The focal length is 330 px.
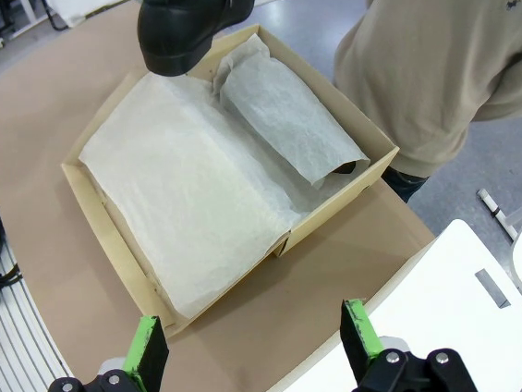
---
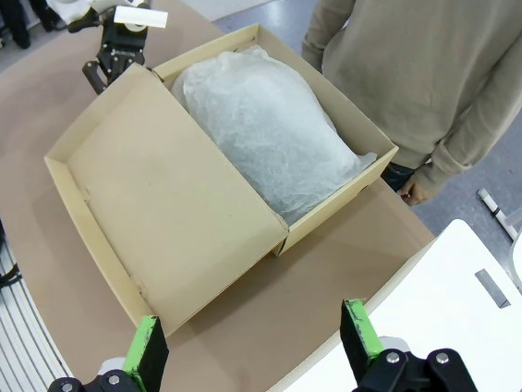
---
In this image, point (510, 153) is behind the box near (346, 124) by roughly 116.0 cm.
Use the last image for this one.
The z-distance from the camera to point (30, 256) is 45.7 cm.
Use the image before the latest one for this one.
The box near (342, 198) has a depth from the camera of 44.4 cm.
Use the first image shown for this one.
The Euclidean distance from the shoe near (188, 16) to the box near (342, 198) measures 29.7 cm.
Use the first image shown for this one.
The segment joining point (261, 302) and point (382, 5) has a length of 52.9 cm.
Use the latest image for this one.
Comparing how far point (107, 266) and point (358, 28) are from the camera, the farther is point (358, 28).
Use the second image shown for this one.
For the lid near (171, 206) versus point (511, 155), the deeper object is point (511, 155).
